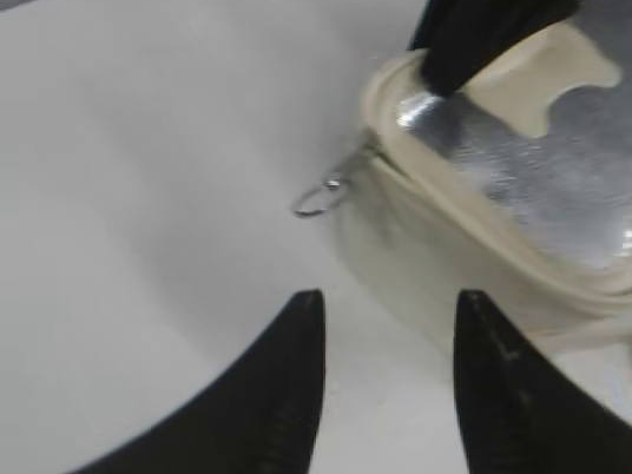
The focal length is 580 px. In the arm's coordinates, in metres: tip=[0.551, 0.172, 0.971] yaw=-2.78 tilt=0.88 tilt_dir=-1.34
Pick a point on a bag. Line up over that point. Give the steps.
Bag: pixel (566, 157)
Going straight down, the gripper lands at: (318, 434)
Offset right in the image: about 0.098 m
Offset up in the image: about 0.107 m
Image right, in the arm's axes = (cos(yaw), sin(yaw)) = (cos(-2.78), sin(-2.78)) = (-0.935, -0.354)
Image up, in the arm's axes = (-sin(yaw), cos(yaw)) = (0.354, -0.935)
Move = offset right * image right + offset up * image up = 0.098 * (-0.935, -0.354) + 0.107 * (0.354, -0.935) = (-0.054, -0.135) m
New position = tip + move = (0.551, 0.172) + (-0.054, -0.135) = (0.497, 0.037) m
Length of the move = sqrt((-0.054)^2 + (-0.135)^2) = 0.145 m
Lined up before the move (within 0.02 m)? 0.145 >= 0.02, so no
